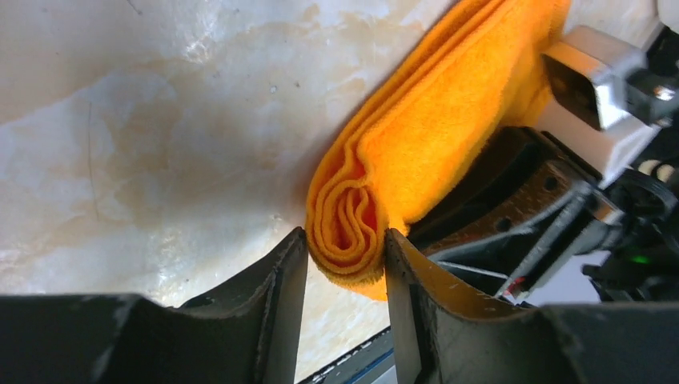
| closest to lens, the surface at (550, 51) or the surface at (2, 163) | surface at (2, 163) |
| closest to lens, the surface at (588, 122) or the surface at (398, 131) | surface at (398, 131) |
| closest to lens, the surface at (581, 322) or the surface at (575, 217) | surface at (581, 322) |
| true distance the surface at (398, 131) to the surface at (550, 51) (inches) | 4.0 |
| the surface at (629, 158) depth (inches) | 7.2 |
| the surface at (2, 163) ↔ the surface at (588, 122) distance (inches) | 9.3 |
